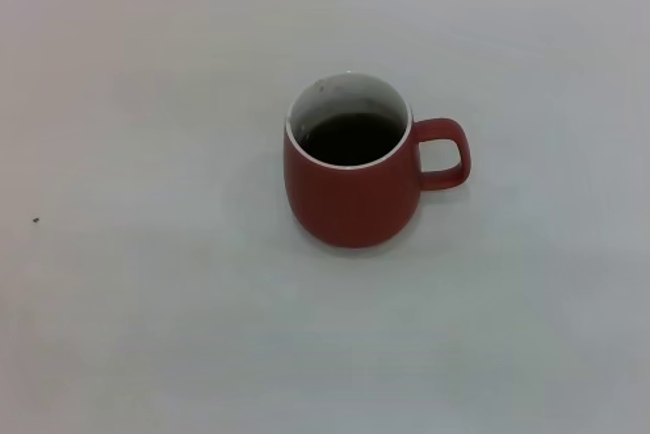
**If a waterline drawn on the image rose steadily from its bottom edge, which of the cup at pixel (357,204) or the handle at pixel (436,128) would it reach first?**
the cup

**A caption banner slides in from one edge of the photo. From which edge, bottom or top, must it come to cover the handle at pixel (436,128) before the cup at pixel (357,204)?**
top

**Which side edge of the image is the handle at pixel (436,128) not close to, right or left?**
left

